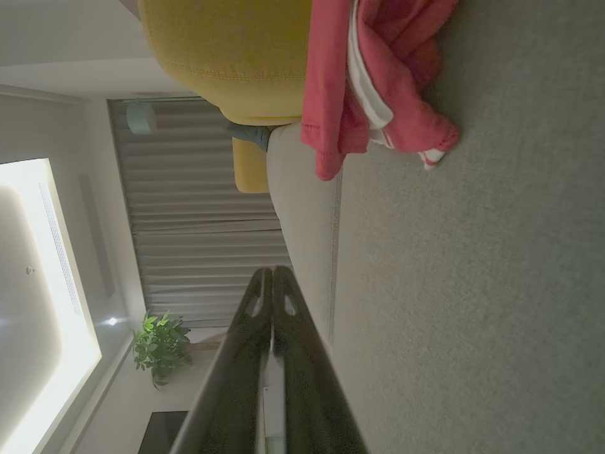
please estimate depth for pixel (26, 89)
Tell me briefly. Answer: Pixel (26, 89) lies at roughly 8 feet from the camera.
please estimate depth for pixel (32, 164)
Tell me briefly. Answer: Pixel (32, 164) lies at roughly 8 feet from the camera.
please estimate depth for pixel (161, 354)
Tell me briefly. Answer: Pixel (161, 354) lies at roughly 11 feet from the camera.
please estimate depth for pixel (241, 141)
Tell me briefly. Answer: Pixel (241, 141) lies at roughly 9 feet from the camera.
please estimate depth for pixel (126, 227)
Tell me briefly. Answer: Pixel (126, 227) lies at roughly 12 feet from the camera.
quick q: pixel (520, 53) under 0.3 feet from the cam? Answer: no
